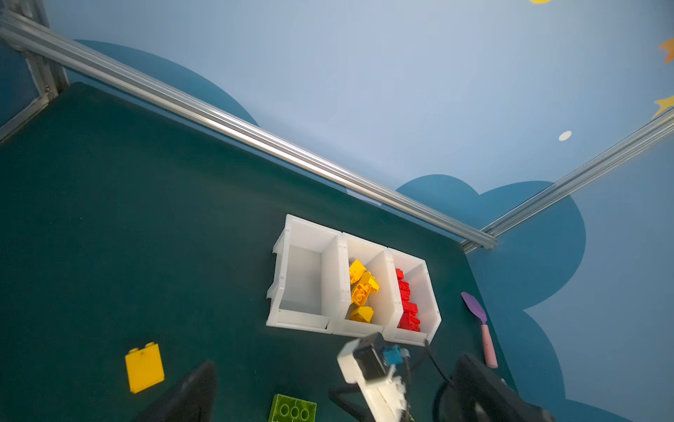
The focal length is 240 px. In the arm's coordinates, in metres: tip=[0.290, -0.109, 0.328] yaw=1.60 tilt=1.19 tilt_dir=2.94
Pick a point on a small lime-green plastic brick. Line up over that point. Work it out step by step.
Small lime-green plastic brick: at (291, 409)
Going straight down, the gripper lands at: (212, 412)
Gap right in the picture ≈ 0.105 m
Gap up in the picture ≈ 0.005 m
Picture right, in the arm's axes = (cos(yaw), sin(yaw)) = (cos(1.60), sin(1.60)) = (-0.029, 1.000)
Picture up, in the arm's axes = (-sin(yaw), cos(yaw)) = (-1.000, -0.029)
Move = gap right × picture right + gap up × picture up = 0.105 × (-0.029, 1.000) + 0.005 × (-1.000, -0.029) = (-0.008, 0.105) m
New position = tip + move = (0.290, -0.109) + (-0.008, 0.105) = (0.282, -0.004) m
Length of the move = √((-0.008)² + 0.105²) = 0.105 m
Already lined up (within 0.02 m)? 0.105 ≥ 0.02, so no
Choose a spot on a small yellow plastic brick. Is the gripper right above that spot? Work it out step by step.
Small yellow plastic brick: at (144, 366)
Going straight down, the gripper lands at: (212, 412)
Gap right in the picture ≈ -0.091 m
Gap up in the picture ≈ 0.040 m
Picture right, in the arm's axes = (cos(yaw), sin(yaw)) = (cos(1.60), sin(1.60)) = (-0.029, 1.000)
Picture up, in the arm's axes = (-sin(yaw), cos(yaw)) = (-1.000, -0.029)
Move = gap right × picture right + gap up × picture up = -0.091 × (-0.029, 1.000) + 0.040 × (-1.000, -0.029) = (-0.037, -0.092) m
New position = tip + move = (0.290, -0.109) + (-0.037, -0.092) = (0.253, -0.201) m
Length of the move = √((-0.037)² + (-0.092)²) = 0.099 m
Lined up (within 0.02 m)? 0.099 ≥ 0.02, so no
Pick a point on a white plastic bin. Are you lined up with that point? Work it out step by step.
White plastic bin: at (310, 292)
Going straight down, the gripper lands at: (212, 412)
Gap right in the picture ≈ 0.129 m
Gap up in the picture ≈ 0.181 m
Picture right, in the arm's axes = (cos(yaw), sin(yaw)) = (cos(1.60), sin(1.60)) = (-0.029, 1.000)
Picture up, in the arm's axes = (-sin(yaw), cos(yaw)) = (-1.000, -0.029)
Move = gap right × picture right + gap up × picture up = 0.129 × (-0.029, 1.000) + 0.181 × (-1.000, -0.029) = (-0.185, 0.124) m
New position = tip + move = (0.290, -0.109) + (-0.185, 0.124) = (0.105, 0.015) m
Length of the move = √((-0.185)² + 0.124²) = 0.223 m
Lined up (within 0.02 m)? 0.223 ≥ 0.02, so no
